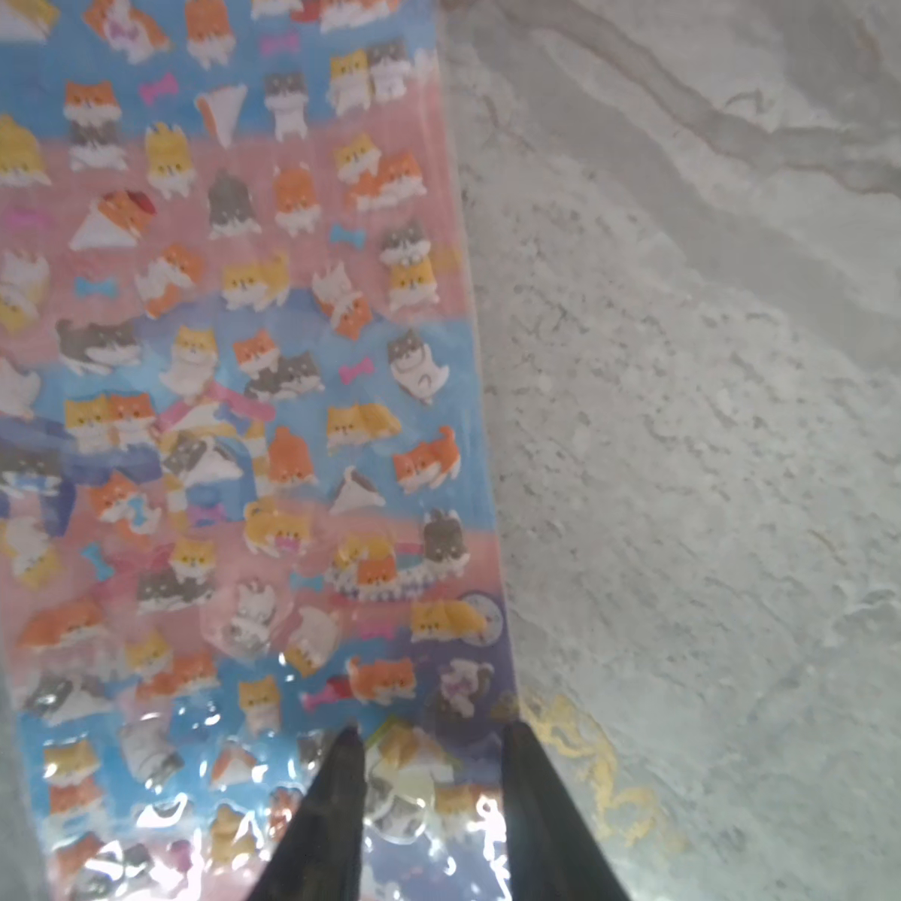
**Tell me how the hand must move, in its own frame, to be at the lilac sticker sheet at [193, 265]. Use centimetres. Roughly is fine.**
left 4 cm; up 8 cm; forward 4 cm

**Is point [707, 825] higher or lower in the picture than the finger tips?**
lower

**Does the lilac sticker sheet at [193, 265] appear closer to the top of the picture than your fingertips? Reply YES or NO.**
YES

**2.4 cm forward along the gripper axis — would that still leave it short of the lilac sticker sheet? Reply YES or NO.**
YES

